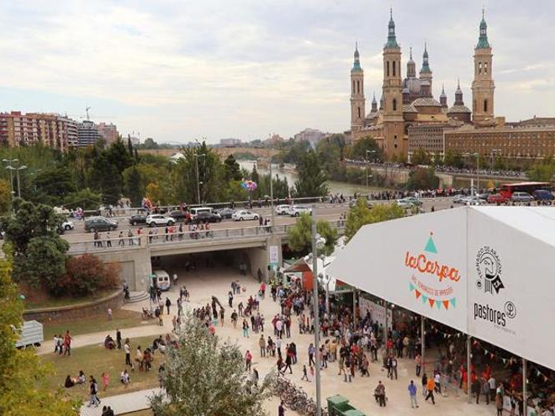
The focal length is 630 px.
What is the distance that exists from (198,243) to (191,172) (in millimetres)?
20789

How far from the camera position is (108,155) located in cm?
7366

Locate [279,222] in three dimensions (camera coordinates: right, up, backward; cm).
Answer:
(15, -109, -4843)

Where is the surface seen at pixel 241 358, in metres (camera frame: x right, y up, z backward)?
(-0.77, -3.25, -13.65)

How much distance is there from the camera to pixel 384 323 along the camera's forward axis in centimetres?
2511

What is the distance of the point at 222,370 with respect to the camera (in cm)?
1294

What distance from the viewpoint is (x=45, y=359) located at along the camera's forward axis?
26269 millimetres

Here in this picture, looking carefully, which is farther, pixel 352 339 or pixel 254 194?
pixel 254 194

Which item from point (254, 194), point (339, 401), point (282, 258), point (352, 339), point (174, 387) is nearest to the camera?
point (174, 387)

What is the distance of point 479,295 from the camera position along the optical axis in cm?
1875

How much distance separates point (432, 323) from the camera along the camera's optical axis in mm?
25764

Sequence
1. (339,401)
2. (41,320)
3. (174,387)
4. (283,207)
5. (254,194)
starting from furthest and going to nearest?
(254,194)
(283,207)
(41,320)
(339,401)
(174,387)

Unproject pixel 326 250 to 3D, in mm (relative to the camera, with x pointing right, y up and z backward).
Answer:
(3027, -2594, -39131)

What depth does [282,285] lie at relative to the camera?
3693 centimetres

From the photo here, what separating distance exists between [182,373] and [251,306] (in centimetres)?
1897

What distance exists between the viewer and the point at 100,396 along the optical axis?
852 inches

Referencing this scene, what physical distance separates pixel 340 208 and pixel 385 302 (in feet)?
112

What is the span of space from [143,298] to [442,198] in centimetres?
3913

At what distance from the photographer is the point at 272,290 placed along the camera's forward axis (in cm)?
3585

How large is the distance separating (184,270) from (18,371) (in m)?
32.8

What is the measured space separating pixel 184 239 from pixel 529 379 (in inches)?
978

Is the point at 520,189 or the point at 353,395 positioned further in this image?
the point at 520,189

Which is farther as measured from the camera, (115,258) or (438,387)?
(115,258)
